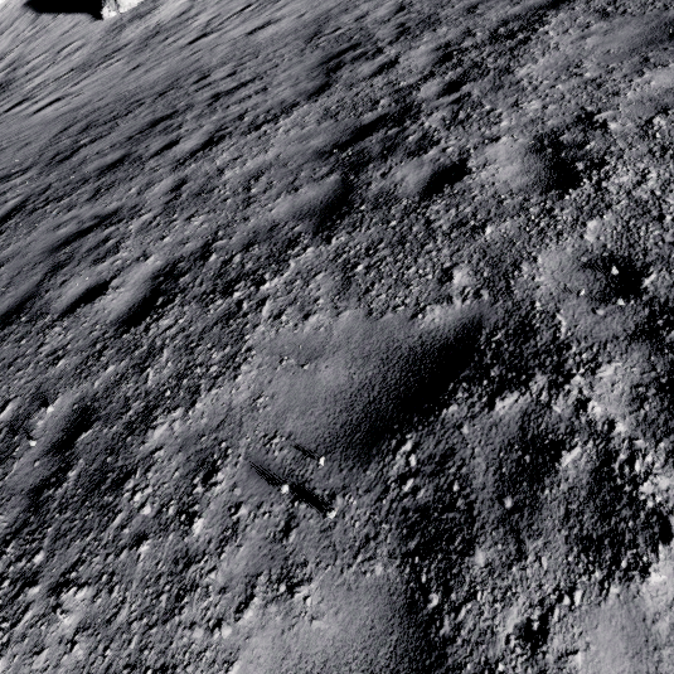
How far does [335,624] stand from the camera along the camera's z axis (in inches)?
71.6

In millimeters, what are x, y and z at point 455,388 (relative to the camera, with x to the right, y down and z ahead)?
(713, 310, 2369)

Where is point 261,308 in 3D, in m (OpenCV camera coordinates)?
(-0.65, -0.25, 3.55)

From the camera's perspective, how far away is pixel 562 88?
4408 mm

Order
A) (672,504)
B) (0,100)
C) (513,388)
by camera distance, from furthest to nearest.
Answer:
(0,100), (513,388), (672,504)

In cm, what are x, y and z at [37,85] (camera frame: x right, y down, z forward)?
(-1203, -1015, 1714)

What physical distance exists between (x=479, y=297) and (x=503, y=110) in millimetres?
3005

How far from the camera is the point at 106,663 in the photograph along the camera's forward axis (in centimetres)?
206

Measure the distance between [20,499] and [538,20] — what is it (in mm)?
8632

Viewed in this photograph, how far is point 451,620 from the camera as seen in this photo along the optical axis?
1.68 metres

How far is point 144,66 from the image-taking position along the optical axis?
1357 centimetres

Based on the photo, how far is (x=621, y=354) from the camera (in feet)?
7.05

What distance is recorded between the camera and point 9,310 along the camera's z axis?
516 centimetres

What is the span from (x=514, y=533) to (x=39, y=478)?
3.26 m

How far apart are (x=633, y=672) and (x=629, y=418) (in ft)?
3.43

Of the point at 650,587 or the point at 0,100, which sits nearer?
the point at 650,587

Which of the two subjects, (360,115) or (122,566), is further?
(360,115)

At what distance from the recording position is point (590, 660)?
1449 millimetres

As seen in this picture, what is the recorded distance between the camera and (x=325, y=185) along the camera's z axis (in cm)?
469

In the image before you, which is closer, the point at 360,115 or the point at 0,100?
the point at 360,115

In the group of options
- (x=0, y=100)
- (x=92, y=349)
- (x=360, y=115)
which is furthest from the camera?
(x=0, y=100)

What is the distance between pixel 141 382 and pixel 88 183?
597 centimetres

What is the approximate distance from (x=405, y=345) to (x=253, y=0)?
1749 cm
